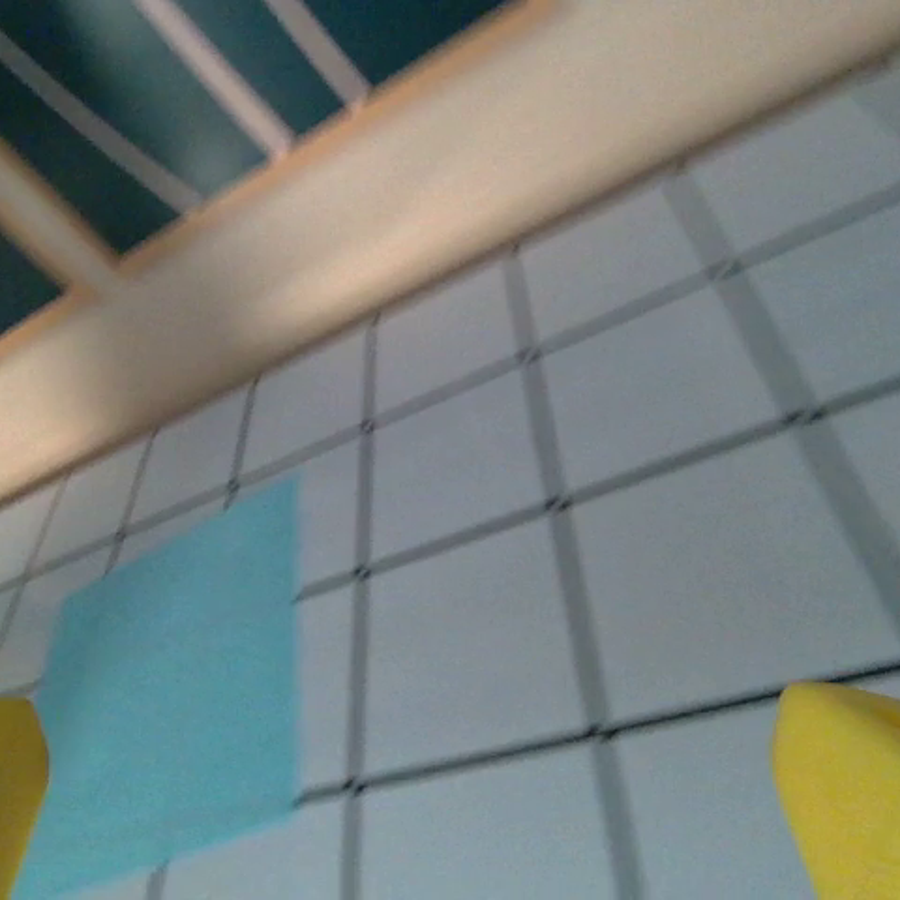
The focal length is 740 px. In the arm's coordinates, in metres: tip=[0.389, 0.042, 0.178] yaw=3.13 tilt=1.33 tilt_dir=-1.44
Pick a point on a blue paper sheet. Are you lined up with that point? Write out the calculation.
Blue paper sheet: pixel (167, 689)
Spot straight below the gripper: below the image
Error right in the image ~ -0.233 m
Error up in the image ~ 0.154 m
Image right, in the arm's axes = (cos(yaw), sin(yaw)) = (cos(3.13), sin(3.13)) = (-1.000, 0.012)
Image up, in the arm's axes = (-sin(yaw), cos(yaw)) = (-0.012, -1.000)
Move = error right * image right + error up * image up = -0.233 * (-1.000, 0.012) + 0.154 * (-0.012, -1.000) = (0.231, -0.157) m
Target = tip + move = (0.389, 0.042) + (0.231, -0.157) = (0.620, -0.115) m
Distance to move = sqrt(0.231**2 + (-0.157)**2) = 0.279 m
Lined up (within 0.02 m)? 0.279 >= 0.02, so no
